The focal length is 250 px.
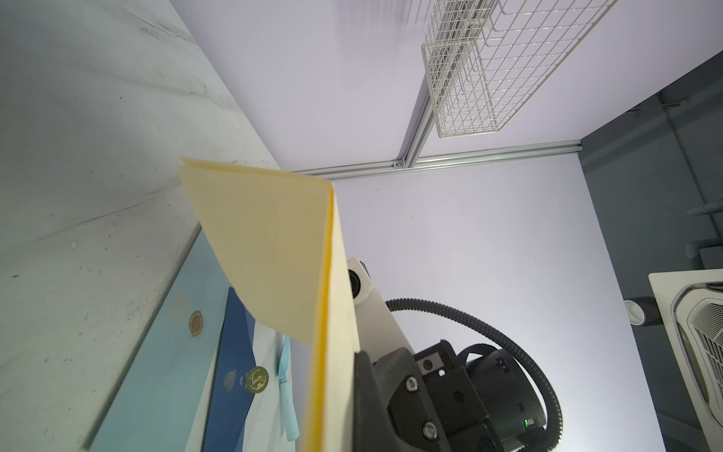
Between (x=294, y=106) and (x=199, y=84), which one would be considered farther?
(x=294, y=106)

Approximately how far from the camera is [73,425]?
6.20 inches

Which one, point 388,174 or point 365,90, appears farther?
point 388,174

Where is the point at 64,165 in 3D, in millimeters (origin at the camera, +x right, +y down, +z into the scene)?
(-191, -35, 166)

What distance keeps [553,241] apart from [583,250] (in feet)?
0.300

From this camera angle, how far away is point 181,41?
310mm

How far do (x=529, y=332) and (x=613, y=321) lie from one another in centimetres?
24.7

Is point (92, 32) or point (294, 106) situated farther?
point (294, 106)

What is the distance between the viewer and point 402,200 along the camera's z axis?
0.797m

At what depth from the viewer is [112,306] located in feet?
0.623

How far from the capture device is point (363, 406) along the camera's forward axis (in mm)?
68

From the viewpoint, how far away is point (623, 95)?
24.13 inches

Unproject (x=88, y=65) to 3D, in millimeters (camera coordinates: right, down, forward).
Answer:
(-201, -111, 190)

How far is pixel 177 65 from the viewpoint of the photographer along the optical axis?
297 mm

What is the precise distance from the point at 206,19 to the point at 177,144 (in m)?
0.177

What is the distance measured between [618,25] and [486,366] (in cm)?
60.0

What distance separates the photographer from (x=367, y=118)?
0.585m
